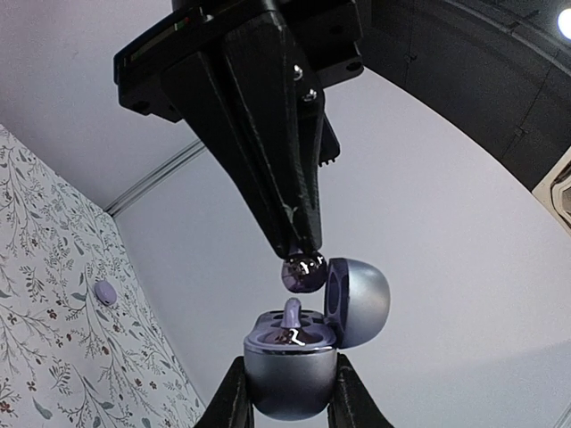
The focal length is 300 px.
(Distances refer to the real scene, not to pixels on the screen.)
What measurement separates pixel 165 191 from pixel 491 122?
3124mm

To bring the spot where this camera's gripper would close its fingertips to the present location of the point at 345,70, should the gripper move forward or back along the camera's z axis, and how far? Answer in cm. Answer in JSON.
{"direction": "forward", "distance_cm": 3.6}

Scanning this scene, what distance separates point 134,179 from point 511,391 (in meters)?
1.11

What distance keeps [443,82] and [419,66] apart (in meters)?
0.34

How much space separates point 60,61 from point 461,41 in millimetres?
3043

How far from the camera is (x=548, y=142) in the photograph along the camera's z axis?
6.633 feet

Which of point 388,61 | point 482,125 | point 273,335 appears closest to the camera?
point 273,335

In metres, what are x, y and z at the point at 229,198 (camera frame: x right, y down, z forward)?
(-0.145, -0.036, 0.773)

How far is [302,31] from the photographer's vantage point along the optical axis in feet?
0.34

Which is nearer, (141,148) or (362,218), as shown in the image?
(362,218)

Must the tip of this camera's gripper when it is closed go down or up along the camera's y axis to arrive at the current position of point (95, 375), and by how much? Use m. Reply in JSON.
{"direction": "down", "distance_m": 0.169}

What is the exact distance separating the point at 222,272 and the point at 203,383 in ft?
0.85

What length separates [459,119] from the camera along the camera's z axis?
2.94 metres

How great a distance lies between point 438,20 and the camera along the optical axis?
7.484 ft

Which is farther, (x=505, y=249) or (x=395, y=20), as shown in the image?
(x=395, y=20)

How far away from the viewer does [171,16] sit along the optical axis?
9.4 cm

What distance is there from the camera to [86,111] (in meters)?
0.58

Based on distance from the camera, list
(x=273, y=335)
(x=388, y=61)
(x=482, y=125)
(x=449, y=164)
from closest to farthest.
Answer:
(x=273, y=335) → (x=449, y=164) → (x=482, y=125) → (x=388, y=61)

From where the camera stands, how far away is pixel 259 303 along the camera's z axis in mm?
639

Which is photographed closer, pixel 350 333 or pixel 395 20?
pixel 350 333

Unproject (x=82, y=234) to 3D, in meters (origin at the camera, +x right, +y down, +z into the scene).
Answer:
(-0.426, 0.048, 0.538)

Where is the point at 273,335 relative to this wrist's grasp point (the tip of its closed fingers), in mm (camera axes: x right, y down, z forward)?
(-5, -19, -16)

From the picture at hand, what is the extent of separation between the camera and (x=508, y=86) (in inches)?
82.19

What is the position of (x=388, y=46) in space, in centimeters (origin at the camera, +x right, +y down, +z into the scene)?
(122.2, -197.9, 313.7)

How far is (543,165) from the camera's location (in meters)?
2.20

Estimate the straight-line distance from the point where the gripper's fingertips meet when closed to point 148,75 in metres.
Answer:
0.11
